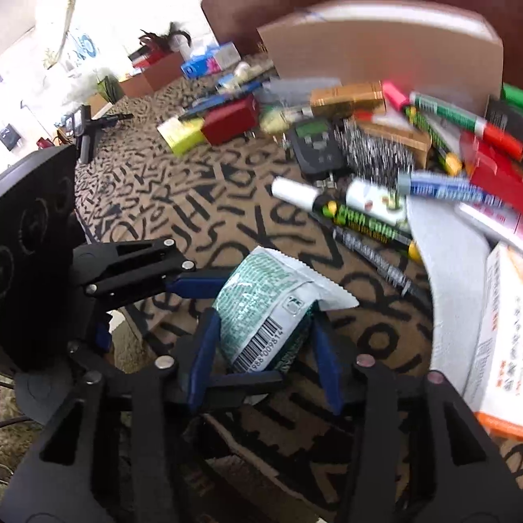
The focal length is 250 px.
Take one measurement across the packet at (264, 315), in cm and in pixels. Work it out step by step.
Real size: about 6.1 cm
Endpoints: (222, 355), (314, 269)
Size in the image = sqrt((314 - 222)^2 + (355 - 269)^2) = 126 px
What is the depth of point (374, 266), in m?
0.143
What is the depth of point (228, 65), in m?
0.501
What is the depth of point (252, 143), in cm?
26.8
